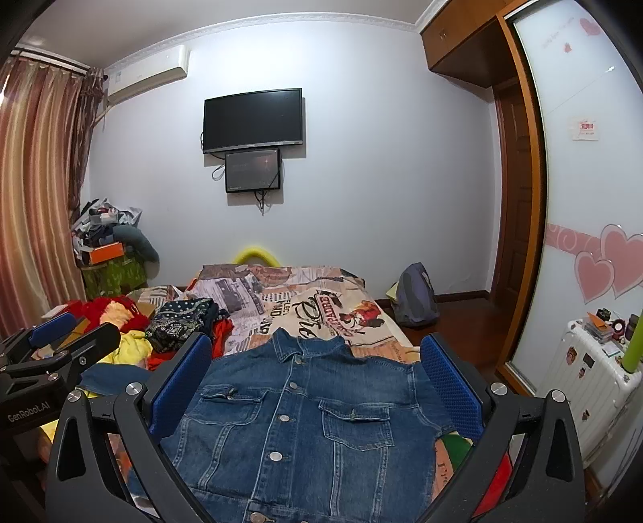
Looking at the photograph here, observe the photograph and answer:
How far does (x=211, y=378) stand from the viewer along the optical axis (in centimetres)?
46.9

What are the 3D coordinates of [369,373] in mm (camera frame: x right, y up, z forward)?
(121, -237, 505)

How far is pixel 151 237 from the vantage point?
1686mm

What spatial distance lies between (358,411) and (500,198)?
7.190 ft

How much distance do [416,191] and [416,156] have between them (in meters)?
0.28

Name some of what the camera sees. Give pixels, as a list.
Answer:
- white suitcase [594, 386]
- wardrobe [582, 200]

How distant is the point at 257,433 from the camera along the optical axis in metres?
0.28

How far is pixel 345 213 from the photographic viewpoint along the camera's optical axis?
5.683 feet

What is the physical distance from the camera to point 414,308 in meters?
1.61

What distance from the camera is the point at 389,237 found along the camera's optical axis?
1.80 meters

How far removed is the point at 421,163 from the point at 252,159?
48.69 inches

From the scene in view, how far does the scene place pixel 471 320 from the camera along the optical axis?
5.380ft

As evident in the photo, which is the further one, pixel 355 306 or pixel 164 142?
pixel 164 142

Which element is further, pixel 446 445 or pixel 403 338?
pixel 403 338

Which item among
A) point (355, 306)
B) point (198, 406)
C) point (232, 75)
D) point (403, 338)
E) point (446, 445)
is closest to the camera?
point (446, 445)

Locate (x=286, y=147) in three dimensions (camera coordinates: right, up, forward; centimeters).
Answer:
(-19.2, 82.3, 157.1)

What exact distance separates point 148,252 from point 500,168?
3003 millimetres

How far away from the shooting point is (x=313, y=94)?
1.46 metres
